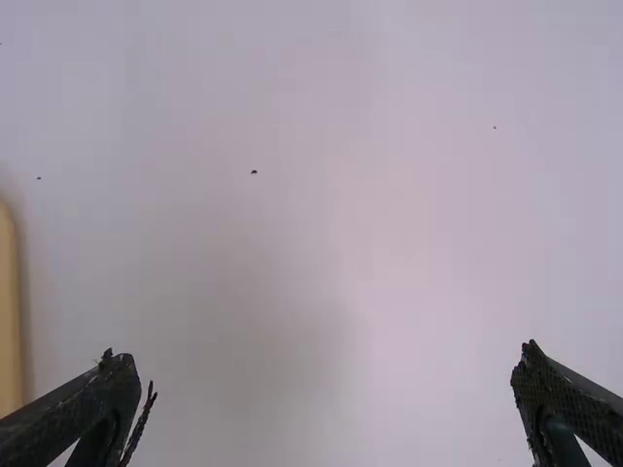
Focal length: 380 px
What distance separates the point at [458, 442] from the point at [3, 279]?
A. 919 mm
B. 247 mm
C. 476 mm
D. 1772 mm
B
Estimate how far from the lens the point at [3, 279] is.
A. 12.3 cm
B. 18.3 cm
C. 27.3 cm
B
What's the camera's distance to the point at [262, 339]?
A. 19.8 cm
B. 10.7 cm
A
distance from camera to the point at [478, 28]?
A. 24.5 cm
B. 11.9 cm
A
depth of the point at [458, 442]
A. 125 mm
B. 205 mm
B
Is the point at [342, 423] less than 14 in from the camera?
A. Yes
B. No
A
